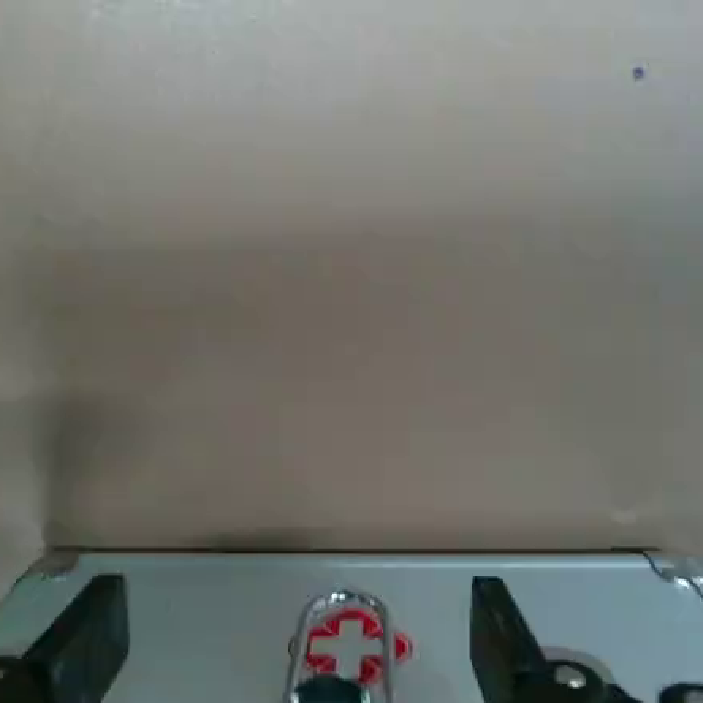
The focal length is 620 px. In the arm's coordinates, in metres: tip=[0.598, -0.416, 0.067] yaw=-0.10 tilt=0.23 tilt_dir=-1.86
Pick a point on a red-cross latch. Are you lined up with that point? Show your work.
Red-cross latch: pixel (349, 648)
Where the gripper would land: (323, 464)
Error right in the image ≈ 0.012 m
Error up in the image ≈ -0.027 m
Image right, in the arm's axes = (cos(yaw), sin(yaw)) = (cos(-0.10), sin(-0.10)) = (0.995, -0.100)
Image up, in the arm's axes = (-sin(yaw), cos(yaw)) = (0.100, 0.995)
Move = error right · image right + error up · image up = 0.012 · (0.995, -0.100) + (-0.027) · (0.100, 0.995) = (0.009, -0.028) m
New position = tip + move = (0.598, -0.416) + (0.009, -0.028) = (0.607, -0.444) m
Length of the move = √(0.009² + (-0.028)²) = 0.029 m
Lined up (within 0.02 m)? 0.029 ≥ 0.02, so no
